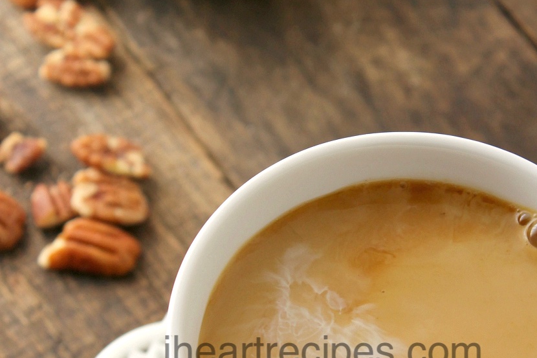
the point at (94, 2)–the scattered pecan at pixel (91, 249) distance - 100 millimetres.
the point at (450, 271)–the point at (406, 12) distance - 180 millimetres.
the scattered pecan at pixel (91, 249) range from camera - 411 millimetres.
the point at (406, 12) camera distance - 467 millimetres.
